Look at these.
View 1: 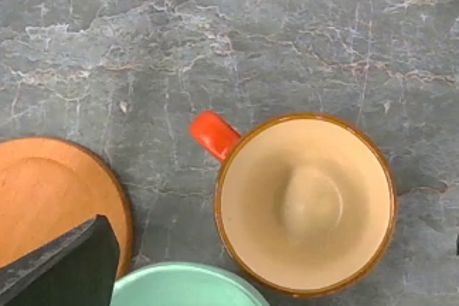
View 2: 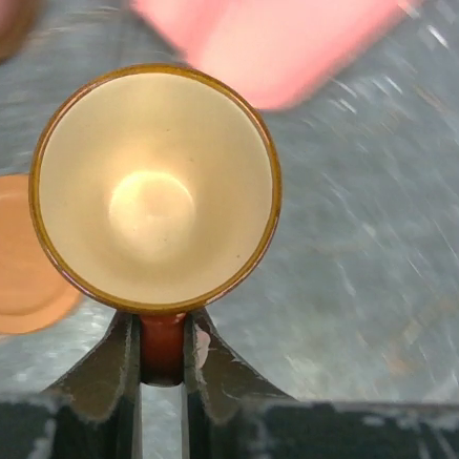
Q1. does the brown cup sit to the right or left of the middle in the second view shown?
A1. Left.

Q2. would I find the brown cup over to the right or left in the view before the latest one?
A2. Right.

